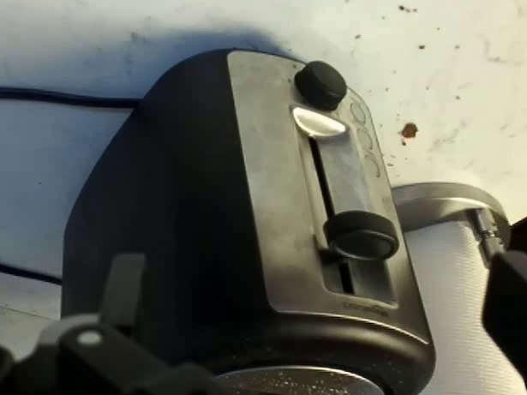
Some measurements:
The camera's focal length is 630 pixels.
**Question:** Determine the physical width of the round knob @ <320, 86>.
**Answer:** 2.7 centimetres

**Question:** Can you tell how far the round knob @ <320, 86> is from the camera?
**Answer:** 33.4 centimetres

